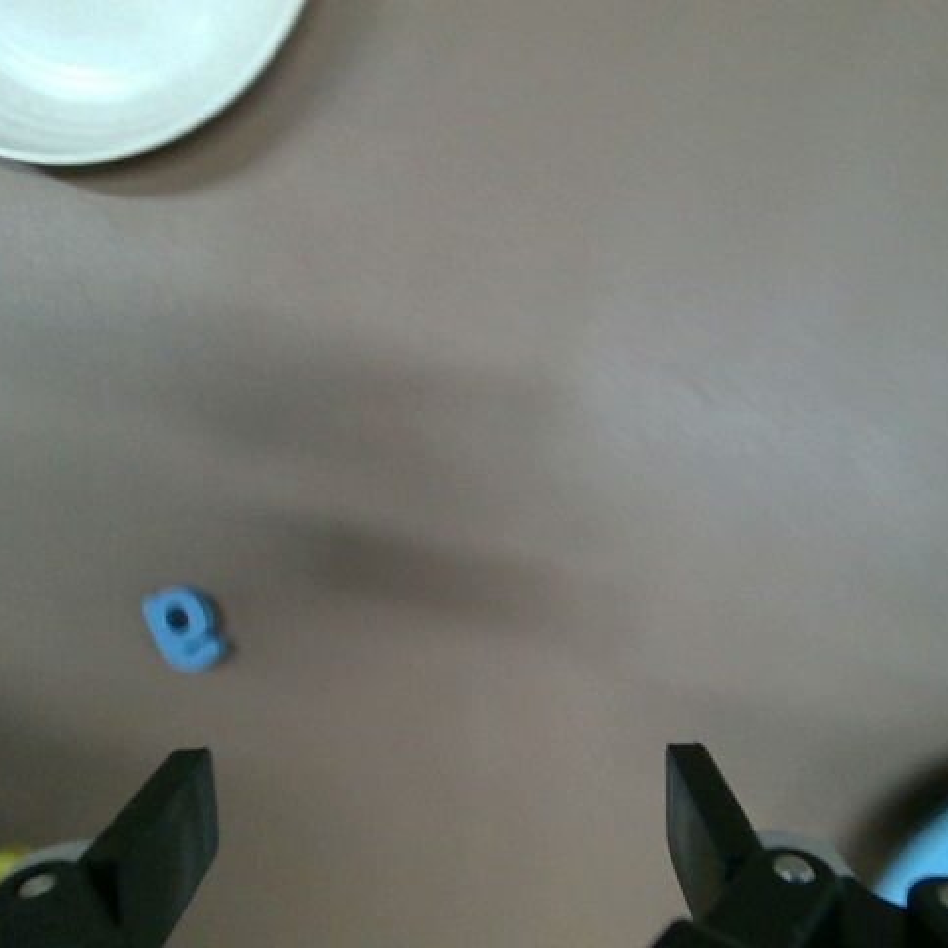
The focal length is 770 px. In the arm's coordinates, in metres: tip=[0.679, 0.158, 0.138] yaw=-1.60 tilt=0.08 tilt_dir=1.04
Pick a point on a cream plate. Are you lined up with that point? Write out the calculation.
Cream plate: pixel (76, 72)
Spot straight below the gripper: (485, 598)
Offset right in the image ≈ -0.153 m
Offset up in the image ≈ 0.204 m
Image right, in the arm's axes = (cos(yaw), sin(yaw)) = (cos(-1.60), sin(-1.60)) = (-0.029, -1.000)
Image up, in the arm's axes = (-sin(yaw), cos(yaw)) = (1.000, -0.029)
Move = offset right × image right + offset up × image up = -0.153 × (-0.029, -1.000) + 0.204 × (1.000, -0.029) = (0.208, 0.147) m
Target = tip + move = (0.679, 0.158) + (0.208, 0.147) = (0.887, 0.305) m
Length of the move = √(0.208² + 0.147²) = 0.255 m
Lined up (within 0.02 m)? 0.255 ≥ 0.02, so no
